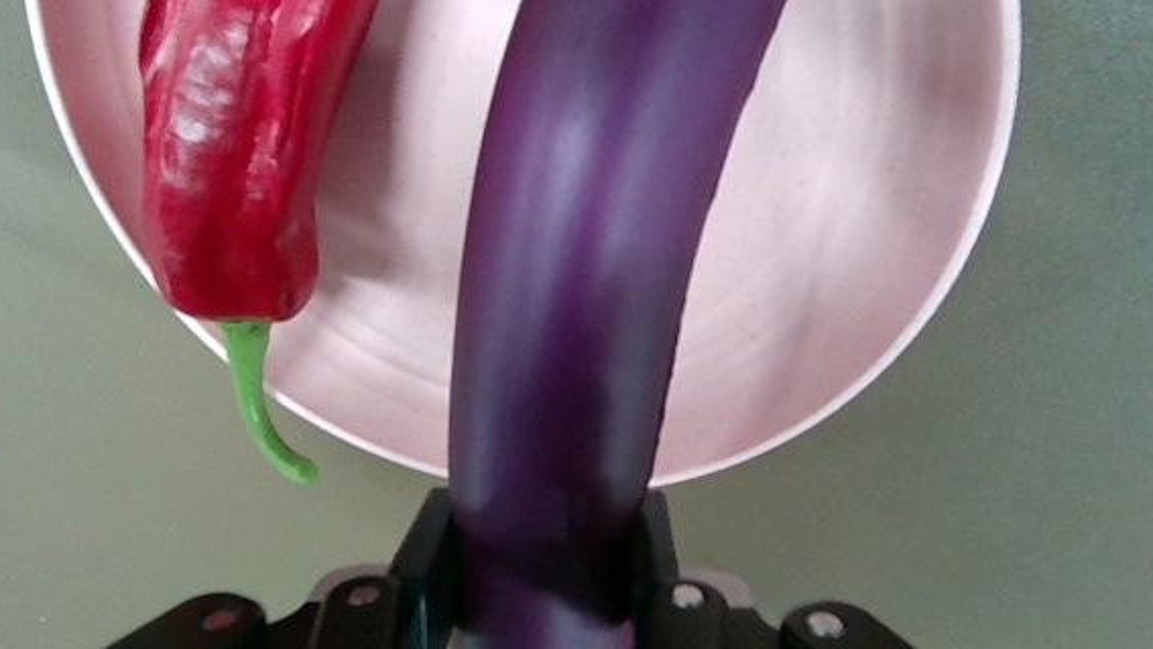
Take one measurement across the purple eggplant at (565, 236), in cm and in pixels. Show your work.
Real size ≈ 3.4 cm
Edges: (470, 213), (693, 269)
Apparent size = sqrt((693 - 470)^2 + (269 - 213)^2) = 230 px
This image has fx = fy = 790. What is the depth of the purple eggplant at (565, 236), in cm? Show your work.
Depth = focal length * real size / apparent size = 790 * 3.4 / 230 = 11.7 cm
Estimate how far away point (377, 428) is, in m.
0.210
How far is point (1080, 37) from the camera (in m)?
0.158
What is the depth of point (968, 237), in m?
0.153
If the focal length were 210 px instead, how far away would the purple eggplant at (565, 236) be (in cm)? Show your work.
Depth = focal length * real size / apparent size = 210 * 3.4 / 230 = 3.1 cm
